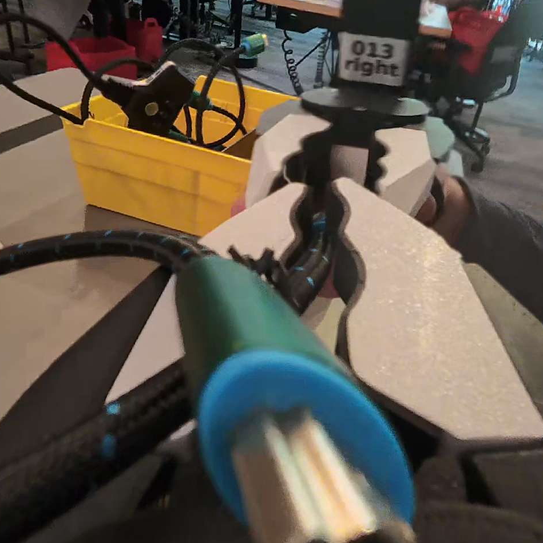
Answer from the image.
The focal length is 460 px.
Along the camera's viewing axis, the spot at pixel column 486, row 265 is 32.0 cm out.
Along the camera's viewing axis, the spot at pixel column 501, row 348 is 7.4 cm out.
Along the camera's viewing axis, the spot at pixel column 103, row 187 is 48.3 cm out.
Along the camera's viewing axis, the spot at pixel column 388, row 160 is 18.1 cm out.
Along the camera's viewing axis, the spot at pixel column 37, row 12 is 325.5 cm out.
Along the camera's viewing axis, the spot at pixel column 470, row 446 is 6.2 cm out.
